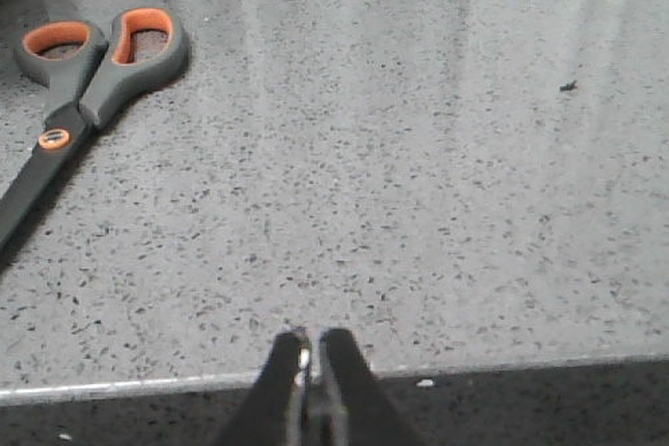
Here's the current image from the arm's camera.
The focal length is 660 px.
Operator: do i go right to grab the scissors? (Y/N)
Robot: N.
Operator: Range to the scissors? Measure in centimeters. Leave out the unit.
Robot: 27.8
